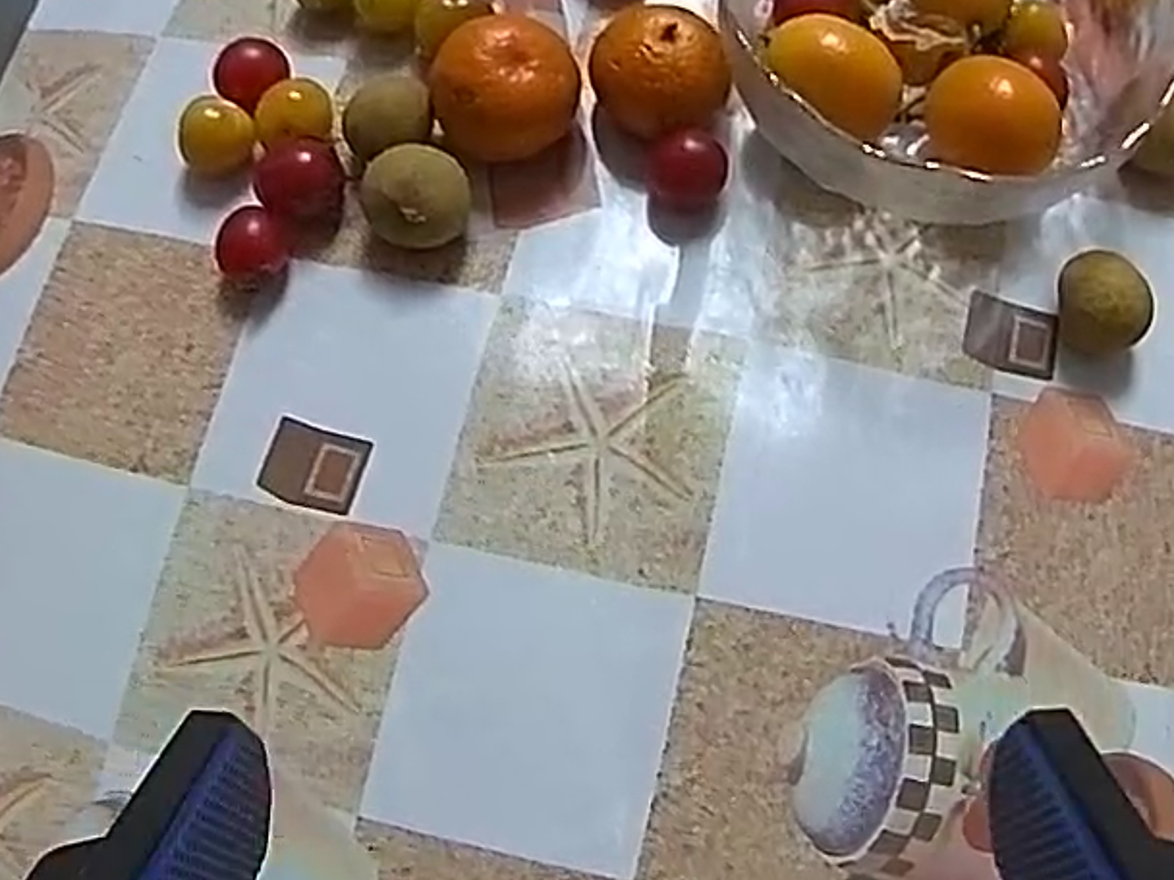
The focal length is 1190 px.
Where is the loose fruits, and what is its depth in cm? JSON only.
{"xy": [445, 55], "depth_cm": 29.7}
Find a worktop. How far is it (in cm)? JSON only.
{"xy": [657, 460], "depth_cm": 28.7}
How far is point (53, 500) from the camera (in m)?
0.28
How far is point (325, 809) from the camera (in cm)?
25.7
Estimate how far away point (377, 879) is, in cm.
25.1
